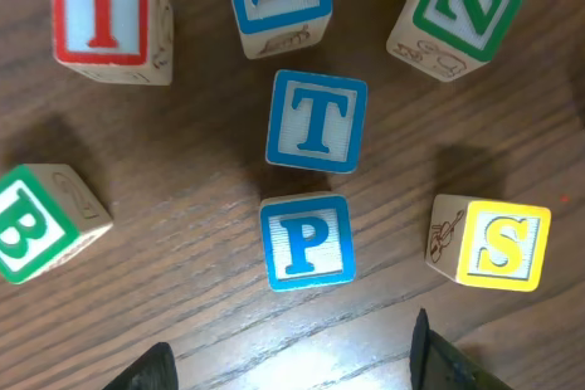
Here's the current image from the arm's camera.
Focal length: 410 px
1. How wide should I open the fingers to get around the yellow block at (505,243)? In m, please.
0.029 metres.
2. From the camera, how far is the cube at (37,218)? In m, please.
0.131 metres.
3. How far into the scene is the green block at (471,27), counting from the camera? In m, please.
0.128 metres.
